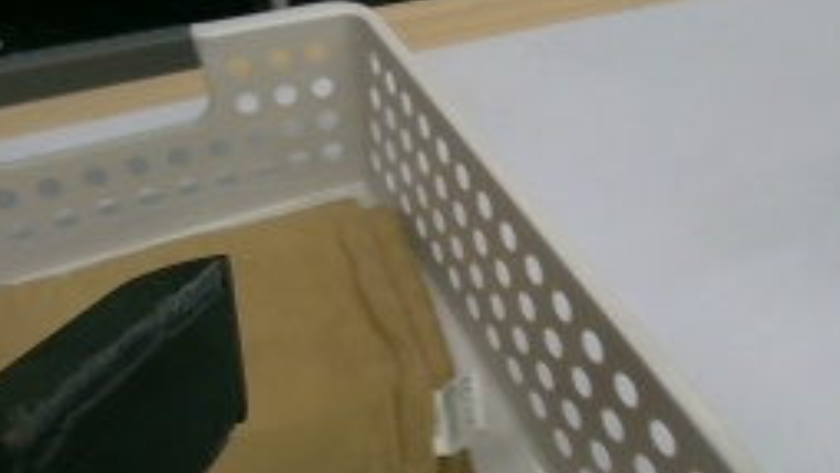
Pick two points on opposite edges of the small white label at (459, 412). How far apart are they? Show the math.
Actual size ≈ 2.4 cm
Opposite edges: (459, 375), (459, 451)
Size in pixels = 451 − 375 = 76 px
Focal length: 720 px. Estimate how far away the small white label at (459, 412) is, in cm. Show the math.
Depth = focal length × actual size ÷ size in pixels = 720 × 2.4 ÷ 76 = 22.7 cm
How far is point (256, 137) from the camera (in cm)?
28.7
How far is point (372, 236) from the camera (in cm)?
27.9
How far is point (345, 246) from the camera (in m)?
0.272
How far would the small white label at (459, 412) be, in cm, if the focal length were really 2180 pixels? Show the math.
Depth = focal length × actual size ÷ size in pixels = 2180 × 2.4 ÷ 76 = 68.8 cm
